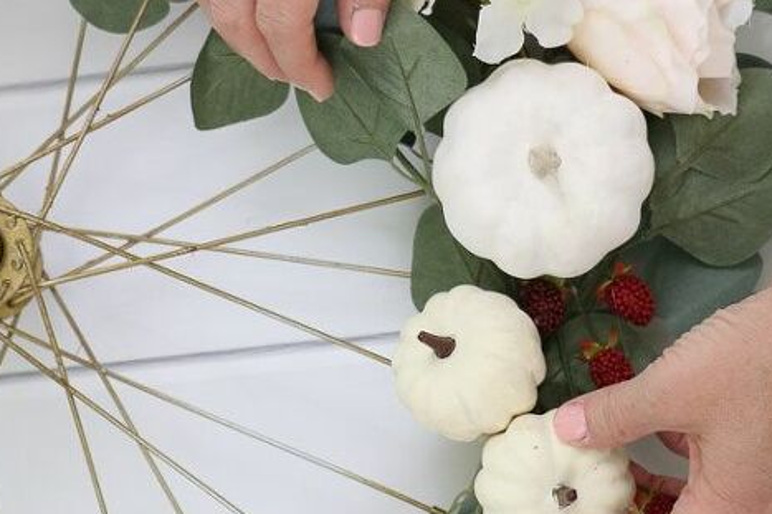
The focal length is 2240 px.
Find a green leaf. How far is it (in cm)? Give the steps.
Position in the image: (382, 90)
Edge pixels: (318, 146), (442, 38)
Span in pixels = sqrt((442 - 318)**2 + (146 - 38)**2) = 164 px
True span ~ 5.6 cm
Distance from the camera = focal length * true span / span in pixels = 2240 * 5.6 / 164 = 76.5 cm
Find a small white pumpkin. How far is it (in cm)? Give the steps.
Position in the image: (543, 169)
Edge pixels: (450, 228), (638, 109)
Span in pixels = sqrt((638 - 450)**2 + (228 - 109)**2) = 222 px
True span ~ 7.4 cm
Distance from the camera = focal length * true span / span in pixels = 2240 * 7.4 / 222 = 74.7 cm
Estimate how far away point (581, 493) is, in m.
0.749
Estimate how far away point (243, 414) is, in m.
0.863
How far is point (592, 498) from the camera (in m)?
0.749
